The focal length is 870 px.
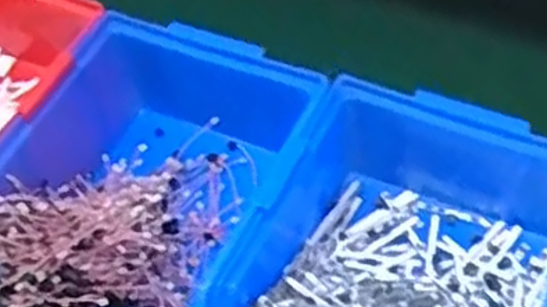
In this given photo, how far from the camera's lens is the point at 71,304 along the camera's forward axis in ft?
1.138

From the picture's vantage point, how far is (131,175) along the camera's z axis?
0.405m

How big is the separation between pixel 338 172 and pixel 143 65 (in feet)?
0.374

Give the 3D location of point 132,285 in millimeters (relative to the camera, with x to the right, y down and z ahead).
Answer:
(-60, 56, 366)

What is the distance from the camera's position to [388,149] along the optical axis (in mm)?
412

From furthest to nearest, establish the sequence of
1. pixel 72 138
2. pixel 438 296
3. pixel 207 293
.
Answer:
pixel 72 138
pixel 438 296
pixel 207 293

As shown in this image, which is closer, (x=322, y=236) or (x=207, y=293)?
(x=207, y=293)

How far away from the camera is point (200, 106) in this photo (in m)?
0.489

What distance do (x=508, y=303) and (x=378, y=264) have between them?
6.0cm

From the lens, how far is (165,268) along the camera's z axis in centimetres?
39.2

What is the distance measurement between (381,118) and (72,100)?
145 mm

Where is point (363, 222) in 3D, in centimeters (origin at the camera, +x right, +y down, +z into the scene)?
(4.2, 3.3, 41.3)

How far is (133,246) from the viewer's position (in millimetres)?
372

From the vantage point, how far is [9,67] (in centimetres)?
50.2

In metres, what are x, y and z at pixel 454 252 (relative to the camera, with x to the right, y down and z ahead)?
(0.083, 0.045, 0.397)

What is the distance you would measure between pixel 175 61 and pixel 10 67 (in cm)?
10.8

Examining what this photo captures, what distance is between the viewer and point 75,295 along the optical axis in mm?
351

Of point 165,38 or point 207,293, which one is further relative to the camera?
point 165,38

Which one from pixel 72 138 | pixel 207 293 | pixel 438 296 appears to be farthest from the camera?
pixel 72 138

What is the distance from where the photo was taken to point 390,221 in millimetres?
412

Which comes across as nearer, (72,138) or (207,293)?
(207,293)

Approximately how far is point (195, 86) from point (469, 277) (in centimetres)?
18.3
